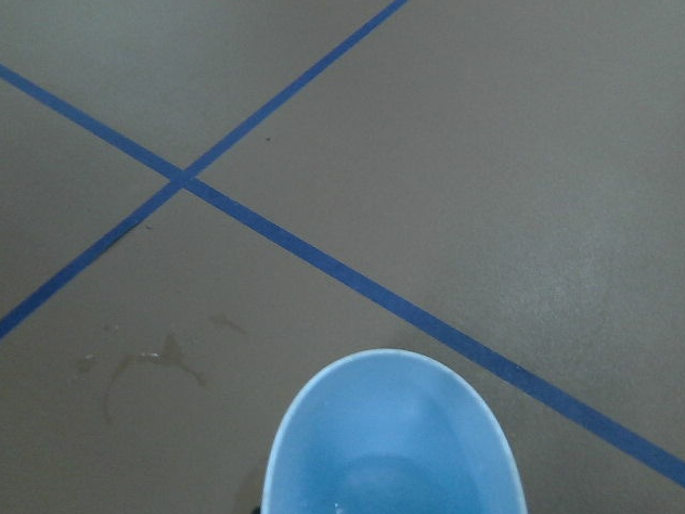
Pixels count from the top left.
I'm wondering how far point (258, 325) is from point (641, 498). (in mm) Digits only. 180
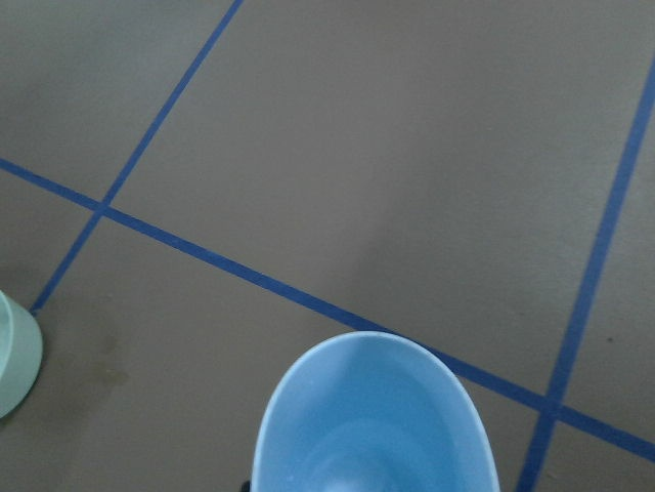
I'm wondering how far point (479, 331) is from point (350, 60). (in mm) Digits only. 272
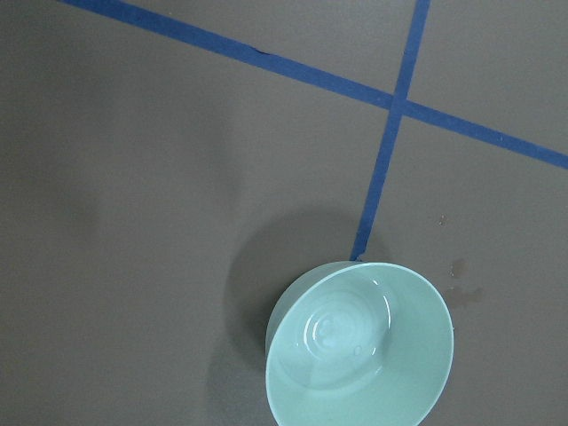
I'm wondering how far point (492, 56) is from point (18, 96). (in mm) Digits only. 289
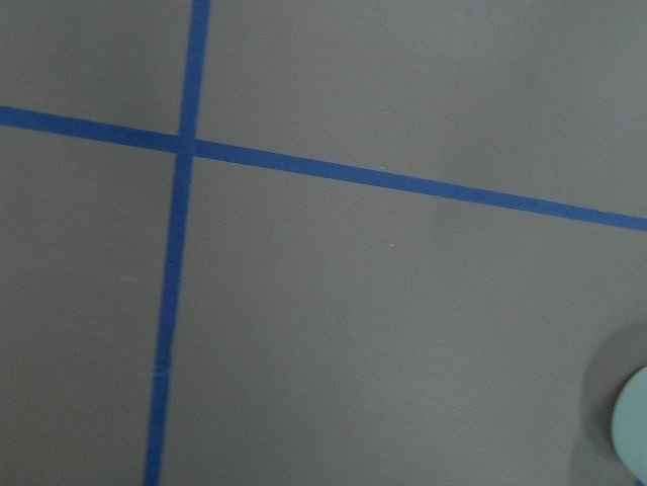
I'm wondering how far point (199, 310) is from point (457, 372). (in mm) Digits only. 187
